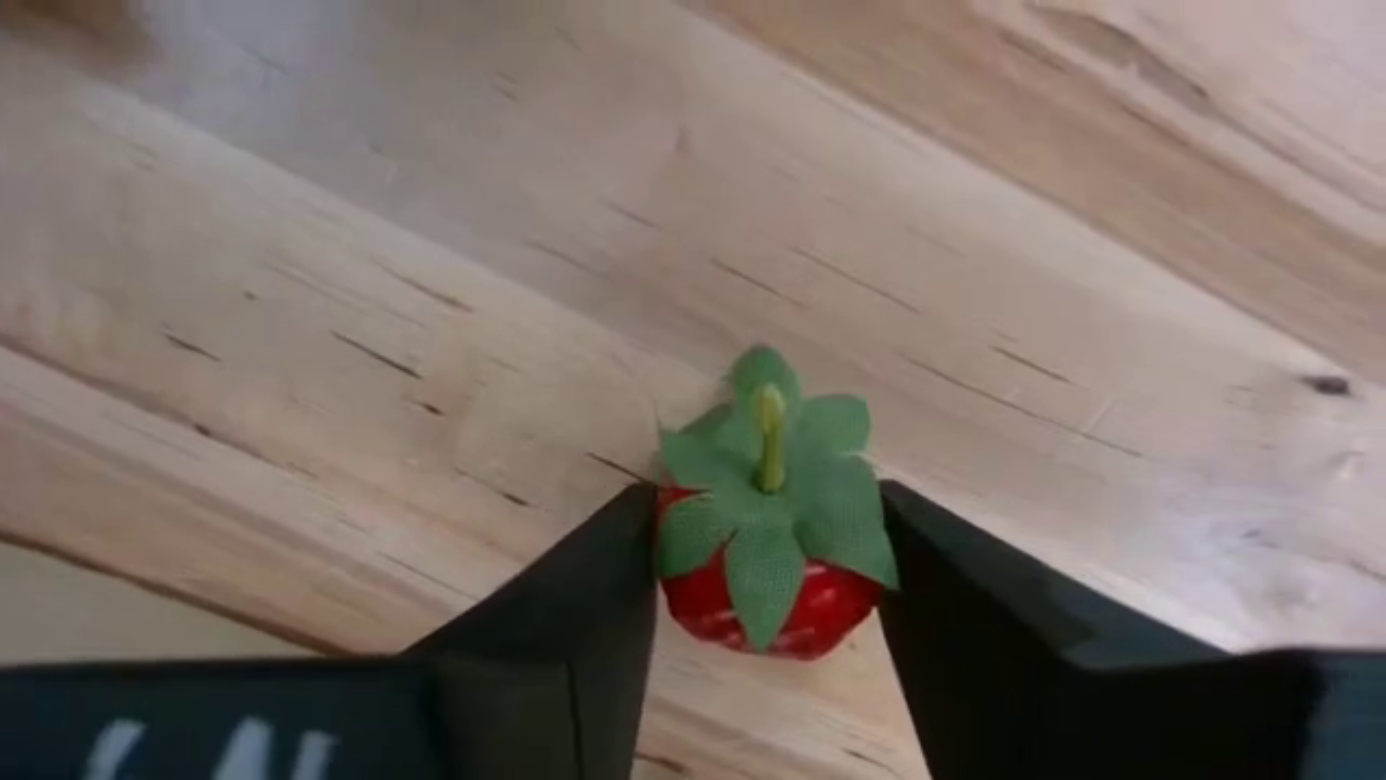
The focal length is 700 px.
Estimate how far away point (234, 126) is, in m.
0.104
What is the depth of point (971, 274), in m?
0.110
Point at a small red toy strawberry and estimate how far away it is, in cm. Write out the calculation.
Pixel: (772, 544)
Edge pixels: (659, 502), (880, 502)
Span in pixels = 880 - 659 = 221 px
True span ≈ 3.0 cm
Distance = focal length * true span / span in pixels = 700 * 3.0 / 221 = 9.5 cm
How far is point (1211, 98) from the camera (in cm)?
10.2
